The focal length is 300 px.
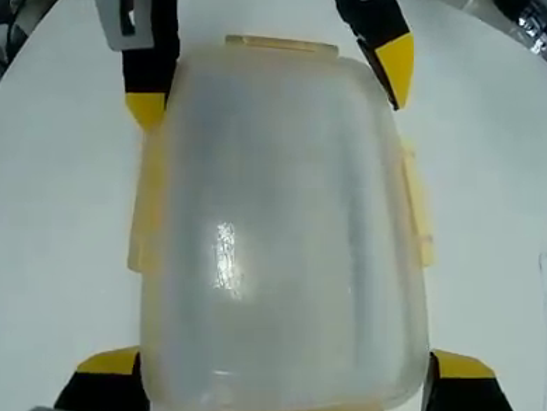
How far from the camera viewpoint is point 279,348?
0.398 ft

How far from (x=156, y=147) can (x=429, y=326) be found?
0.20m

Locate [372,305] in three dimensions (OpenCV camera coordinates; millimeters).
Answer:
(47, 48, 131)

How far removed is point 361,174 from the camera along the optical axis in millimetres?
158

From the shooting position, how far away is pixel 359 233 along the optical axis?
5.76 inches

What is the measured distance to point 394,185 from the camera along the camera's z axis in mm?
154

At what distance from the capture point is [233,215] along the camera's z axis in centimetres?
14.5

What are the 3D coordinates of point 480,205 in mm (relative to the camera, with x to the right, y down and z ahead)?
(180, -1, 213)

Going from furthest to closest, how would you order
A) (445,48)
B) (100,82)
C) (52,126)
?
(445,48) > (100,82) > (52,126)

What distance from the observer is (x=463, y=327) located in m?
0.17

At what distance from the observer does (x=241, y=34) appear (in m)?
0.25

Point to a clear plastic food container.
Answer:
(279, 243)

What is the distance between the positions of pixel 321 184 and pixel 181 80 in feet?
0.32

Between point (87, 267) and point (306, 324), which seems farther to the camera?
point (87, 267)

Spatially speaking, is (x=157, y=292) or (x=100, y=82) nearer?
(x=157, y=292)

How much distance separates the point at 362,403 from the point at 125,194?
0.18 m

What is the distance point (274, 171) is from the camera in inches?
6.07

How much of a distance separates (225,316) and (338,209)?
0.253 feet
